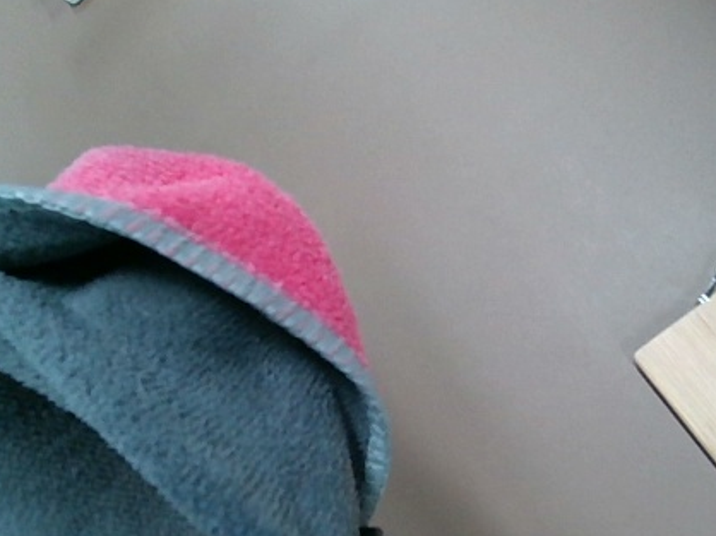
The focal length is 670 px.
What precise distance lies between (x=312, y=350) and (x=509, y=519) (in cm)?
40.0

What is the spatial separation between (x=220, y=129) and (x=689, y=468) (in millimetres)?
528

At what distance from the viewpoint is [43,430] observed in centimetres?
15.9

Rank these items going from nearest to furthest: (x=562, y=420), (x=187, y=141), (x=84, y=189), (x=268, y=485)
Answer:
(x=268, y=485)
(x=84, y=189)
(x=562, y=420)
(x=187, y=141)

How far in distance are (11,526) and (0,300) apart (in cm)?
6.0

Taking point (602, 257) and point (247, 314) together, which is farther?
point (602, 257)

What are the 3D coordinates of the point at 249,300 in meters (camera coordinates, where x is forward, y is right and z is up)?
(0.127, -0.020, -0.006)

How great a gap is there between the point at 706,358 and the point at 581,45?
278 mm

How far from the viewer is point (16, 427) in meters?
0.155

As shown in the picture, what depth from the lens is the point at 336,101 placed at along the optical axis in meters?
0.643

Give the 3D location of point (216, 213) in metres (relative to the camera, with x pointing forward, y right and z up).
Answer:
(0.143, -0.030, 0.011)

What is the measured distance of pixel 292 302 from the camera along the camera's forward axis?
5.17 inches

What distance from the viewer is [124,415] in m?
0.120

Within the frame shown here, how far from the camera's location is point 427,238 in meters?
0.569

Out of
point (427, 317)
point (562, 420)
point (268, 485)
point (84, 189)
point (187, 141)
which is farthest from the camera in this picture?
point (187, 141)

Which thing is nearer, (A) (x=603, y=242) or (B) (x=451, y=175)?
(A) (x=603, y=242)

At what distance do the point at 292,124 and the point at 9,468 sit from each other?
536 mm

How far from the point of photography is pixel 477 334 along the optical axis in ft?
1.737

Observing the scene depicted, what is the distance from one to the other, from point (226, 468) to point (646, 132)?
1.604 ft

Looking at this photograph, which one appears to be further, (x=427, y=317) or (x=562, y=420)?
(x=427, y=317)

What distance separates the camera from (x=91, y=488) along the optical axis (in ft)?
0.529

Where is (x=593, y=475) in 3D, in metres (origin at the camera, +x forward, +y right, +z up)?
(0.466, 0.173, -0.152)

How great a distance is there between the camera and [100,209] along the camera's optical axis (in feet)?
0.393
